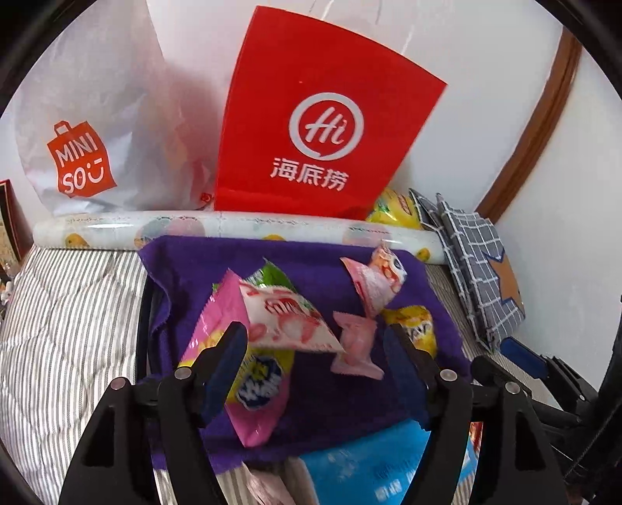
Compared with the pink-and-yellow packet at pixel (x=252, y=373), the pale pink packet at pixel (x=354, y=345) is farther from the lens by seventy-eight millimetres.
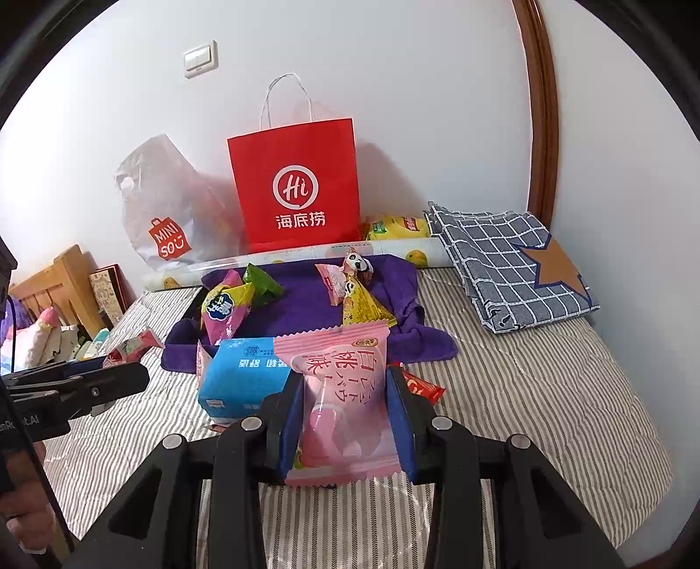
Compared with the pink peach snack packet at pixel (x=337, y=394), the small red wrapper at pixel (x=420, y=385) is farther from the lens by one hundred fifty-four millimetres.
